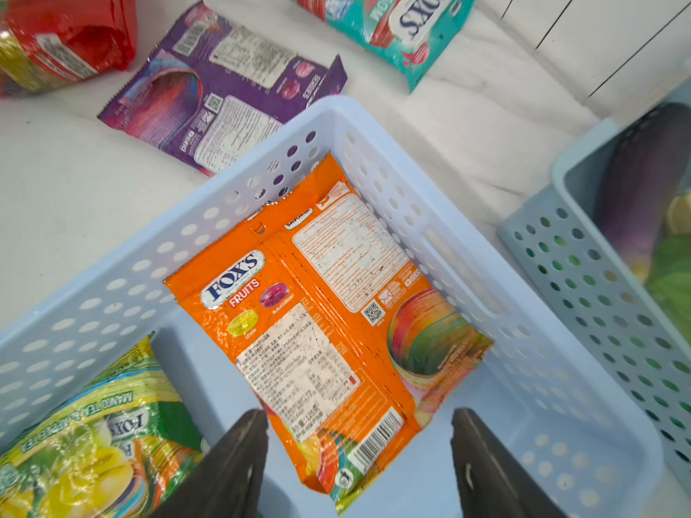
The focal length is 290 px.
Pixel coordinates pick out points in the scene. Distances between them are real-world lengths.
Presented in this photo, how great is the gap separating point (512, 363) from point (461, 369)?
4.1cm

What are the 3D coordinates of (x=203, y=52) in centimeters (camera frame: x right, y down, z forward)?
(-12.1, -16.6, 25.6)

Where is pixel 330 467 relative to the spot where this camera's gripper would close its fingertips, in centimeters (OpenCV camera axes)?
(-1.4, 5.9, 6.9)

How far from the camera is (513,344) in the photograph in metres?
0.178

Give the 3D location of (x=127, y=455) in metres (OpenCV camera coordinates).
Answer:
(-0.130, 0.110, 0.180)

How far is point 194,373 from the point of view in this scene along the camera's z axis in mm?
213

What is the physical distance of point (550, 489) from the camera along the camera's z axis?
16.4 cm

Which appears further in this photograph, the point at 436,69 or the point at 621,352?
the point at 436,69

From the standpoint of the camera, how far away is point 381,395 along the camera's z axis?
0.566 feet

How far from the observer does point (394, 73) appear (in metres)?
0.281

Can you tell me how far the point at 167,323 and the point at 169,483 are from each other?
0.095m

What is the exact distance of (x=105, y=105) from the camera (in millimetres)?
263

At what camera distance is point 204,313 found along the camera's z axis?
18.1 centimetres

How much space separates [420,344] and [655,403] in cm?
17.0

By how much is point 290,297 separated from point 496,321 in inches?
5.13

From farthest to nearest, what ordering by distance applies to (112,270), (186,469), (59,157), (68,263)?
(59,157) > (68,263) > (186,469) > (112,270)

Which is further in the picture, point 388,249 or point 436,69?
point 436,69

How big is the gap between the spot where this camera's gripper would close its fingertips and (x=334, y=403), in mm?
82

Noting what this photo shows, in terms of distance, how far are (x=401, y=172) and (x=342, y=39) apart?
0.203 m

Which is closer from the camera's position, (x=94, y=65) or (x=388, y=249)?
(x=388, y=249)

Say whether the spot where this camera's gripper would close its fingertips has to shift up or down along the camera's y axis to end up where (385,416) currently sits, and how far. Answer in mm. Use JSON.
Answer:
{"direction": "down", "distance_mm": 36}

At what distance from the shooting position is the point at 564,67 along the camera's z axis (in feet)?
0.969

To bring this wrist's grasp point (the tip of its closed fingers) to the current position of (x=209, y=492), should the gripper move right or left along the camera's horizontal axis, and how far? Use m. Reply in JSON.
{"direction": "left", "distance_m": 0.035}

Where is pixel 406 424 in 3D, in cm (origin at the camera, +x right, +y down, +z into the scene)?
(3.6, 9.1, 17.0)

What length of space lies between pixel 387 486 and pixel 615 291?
0.189 metres

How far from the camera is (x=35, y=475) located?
0.180m

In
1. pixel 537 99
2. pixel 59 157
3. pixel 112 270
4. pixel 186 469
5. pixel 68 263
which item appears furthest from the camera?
pixel 537 99
